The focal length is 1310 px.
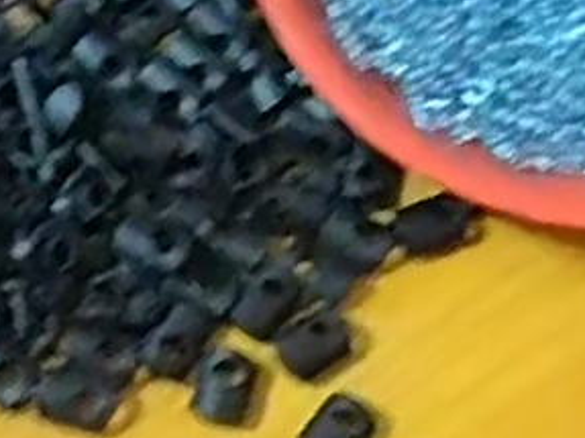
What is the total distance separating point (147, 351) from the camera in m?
0.34

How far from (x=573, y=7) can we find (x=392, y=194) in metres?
0.07

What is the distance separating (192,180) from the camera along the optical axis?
0.36m

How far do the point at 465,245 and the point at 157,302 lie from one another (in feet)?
0.30

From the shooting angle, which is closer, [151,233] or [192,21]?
[151,233]

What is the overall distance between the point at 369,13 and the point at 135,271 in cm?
10.2

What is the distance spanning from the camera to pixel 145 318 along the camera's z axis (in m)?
0.34

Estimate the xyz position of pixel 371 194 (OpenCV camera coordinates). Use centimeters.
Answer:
(2.2, -0.7, 37.3)

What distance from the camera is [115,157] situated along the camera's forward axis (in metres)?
0.36

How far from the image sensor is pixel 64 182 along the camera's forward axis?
0.35 meters

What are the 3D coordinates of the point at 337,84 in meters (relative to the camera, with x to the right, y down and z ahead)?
(0.012, -0.037, 0.361)

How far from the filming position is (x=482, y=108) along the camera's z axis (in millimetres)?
373

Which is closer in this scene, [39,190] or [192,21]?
[39,190]

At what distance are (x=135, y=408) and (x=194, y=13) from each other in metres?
0.12

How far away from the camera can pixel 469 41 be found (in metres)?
0.38

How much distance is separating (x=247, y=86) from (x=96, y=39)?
0.05 m

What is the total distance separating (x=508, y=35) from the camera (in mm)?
378

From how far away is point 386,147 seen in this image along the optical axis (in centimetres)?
35.7

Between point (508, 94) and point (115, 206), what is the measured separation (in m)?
0.12

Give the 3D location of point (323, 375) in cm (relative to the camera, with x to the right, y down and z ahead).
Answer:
(0.8, 4.2, 35.2)
